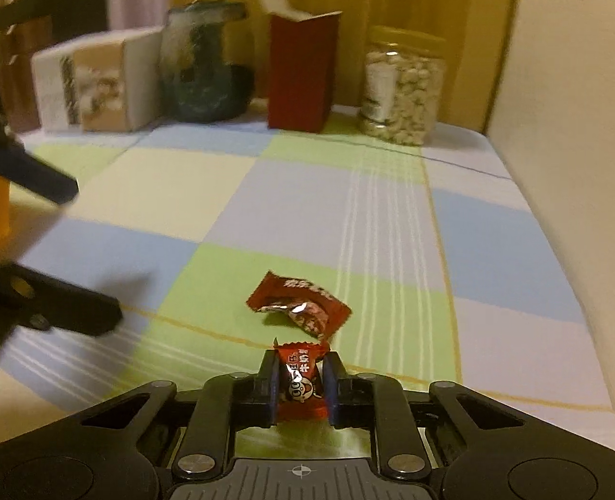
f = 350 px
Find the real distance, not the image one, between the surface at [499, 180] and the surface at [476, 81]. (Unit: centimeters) 19.0
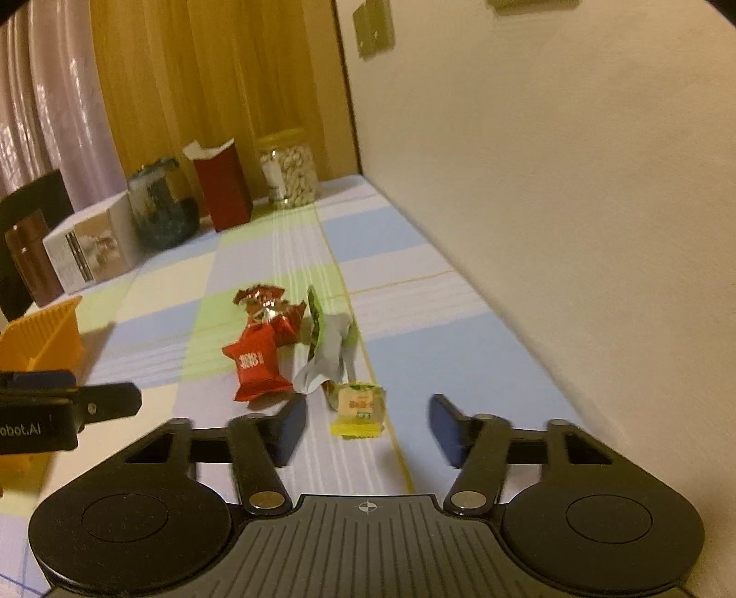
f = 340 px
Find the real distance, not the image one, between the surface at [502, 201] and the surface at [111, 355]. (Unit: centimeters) 44.5
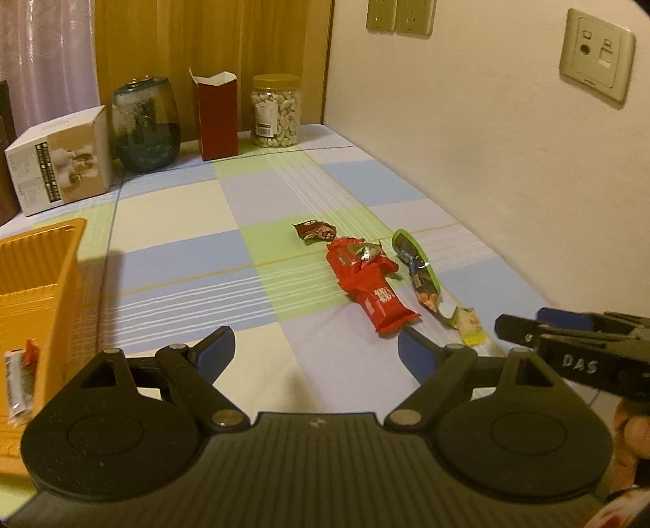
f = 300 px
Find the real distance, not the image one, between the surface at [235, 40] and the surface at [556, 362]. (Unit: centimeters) 68.5
